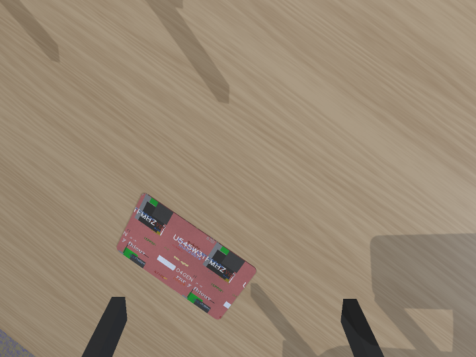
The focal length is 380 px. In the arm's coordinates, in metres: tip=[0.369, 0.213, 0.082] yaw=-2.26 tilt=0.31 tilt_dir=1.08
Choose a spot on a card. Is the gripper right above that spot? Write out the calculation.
Card: at (184, 257)
Going straight down, the gripper lands at: (286, 196)
Offset right in the image ≈ -0.064 m
Offset up in the image ≈ -0.053 m
Image right, in the arm's axes = (cos(yaw), sin(yaw)) = (cos(-2.26), sin(-2.26)) = (-0.636, -0.772)
Image up, in the arm's axes = (-sin(yaw), cos(yaw)) = (0.772, -0.636)
Move = offset right × image right + offset up × image up = -0.064 × (-0.636, -0.772) + (-0.053) × (0.772, -0.636) = (0.000, 0.083) m
Goal = tip + move = (0.369, 0.213) + (0.000, 0.083) = (0.369, 0.296) m
Length of the move = √(0.000² + 0.083²) = 0.083 m
Lined up (within 0.02 m)? 0.083 ≥ 0.02, so no
